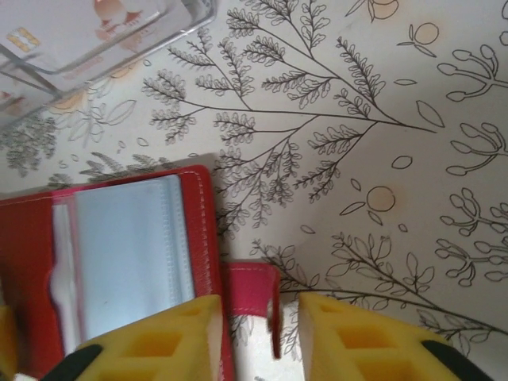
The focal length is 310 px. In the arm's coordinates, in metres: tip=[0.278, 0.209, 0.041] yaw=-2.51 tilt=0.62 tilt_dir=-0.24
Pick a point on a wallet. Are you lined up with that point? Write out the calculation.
Wallet: pixel (248, 286)
Spot straight below the gripper: (289, 284)
Error right in the image ≈ -0.016 m
Error up in the image ≈ -0.002 m
Image right, in the arm's axes = (cos(yaw), sin(yaw)) = (cos(-2.51), sin(-2.51)) = (-0.807, -0.590)
Image up, in the arm's axes = (-sin(yaw), cos(yaw)) = (0.590, -0.807)
Move = error right × image right + error up × image up = -0.016 × (-0.807, -0.590) + (-0.002) × (0.590, -0.807) = (0.012, 0.011) m
New position = tip + move = (0.278, 0.209) + (0.012, 0.011) = (0.290, 0.220) m
Length of the move = √(0.012² + 0.011²) = 0.016 m
Lined up (within 0.02 m)? 0.016 < 0.02, so yes
